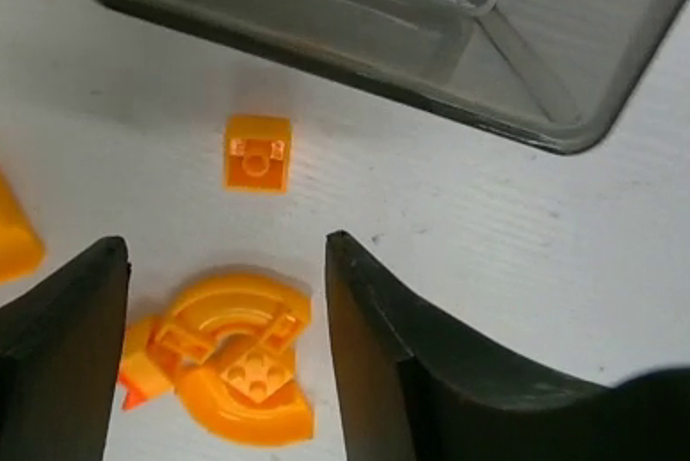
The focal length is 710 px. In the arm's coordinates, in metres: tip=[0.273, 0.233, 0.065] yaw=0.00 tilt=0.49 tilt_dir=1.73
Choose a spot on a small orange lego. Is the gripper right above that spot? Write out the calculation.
Small orange lego: at (256, 143)
Spot straight below the gripper: (240, 190)
Offset right in the picture ~ 0.004 m
Offset up in the picture ~ 0.012 m
Picture right, in the arm's axes = (cos(yaw), sin(yaw)) = (cos(0.00), sin(0.00)) = (1.000, 0.000)
Picture up, in the arm's axes = (-sin(yaw), cos(yaw)) = (0.000, 1.000)
Move = offset right * picture right + offset up * picture up = 0.004 * (1.000, 0.000) + 0.012 * (0.000, 1.000) = (0.004, 0.012) m
Goal = tip + move = (0.273, 0.233) + (0.004, 0.012) = (0.277, 0.245) m
Length of the move = sqrt(0.004**2 + 0.012**2) = 0.013 m
Lined up (within 0.02 m)? 0.013 < 0.02, so yes
